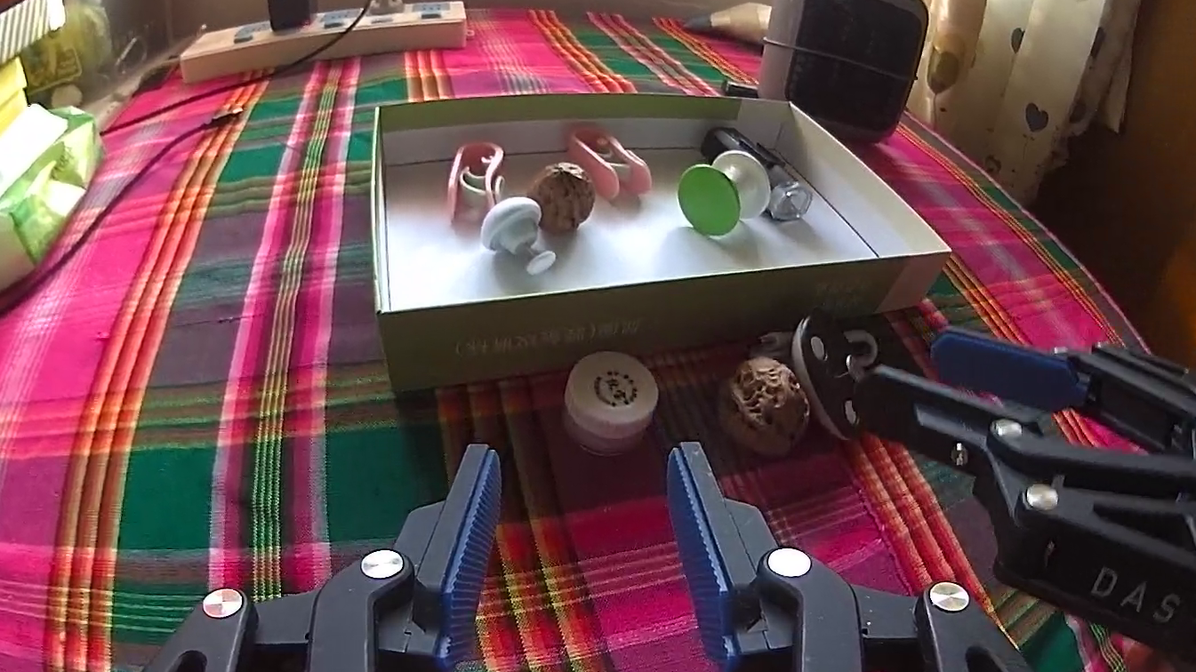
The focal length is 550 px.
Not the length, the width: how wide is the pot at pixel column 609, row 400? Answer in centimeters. around 2.6 centimeters
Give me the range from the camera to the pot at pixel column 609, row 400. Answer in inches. around 6.1 inches
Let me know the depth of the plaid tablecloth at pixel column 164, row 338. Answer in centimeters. around 16.9 centimeters
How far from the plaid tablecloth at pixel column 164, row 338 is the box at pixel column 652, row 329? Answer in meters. around 0.186 meters
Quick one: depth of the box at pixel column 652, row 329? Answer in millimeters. around 179 millimeters
